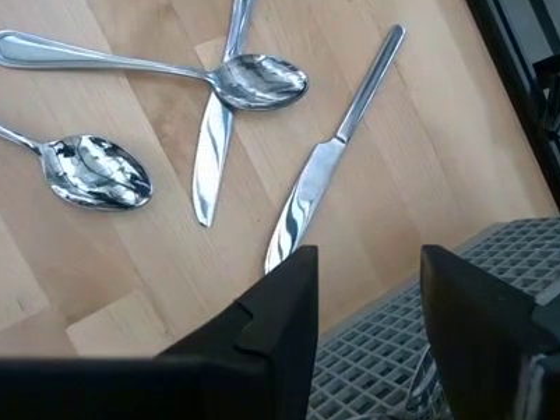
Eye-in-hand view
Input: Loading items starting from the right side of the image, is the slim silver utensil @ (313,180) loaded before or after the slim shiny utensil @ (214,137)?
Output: Before.
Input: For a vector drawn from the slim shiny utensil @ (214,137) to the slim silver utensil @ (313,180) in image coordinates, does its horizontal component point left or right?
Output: Right.
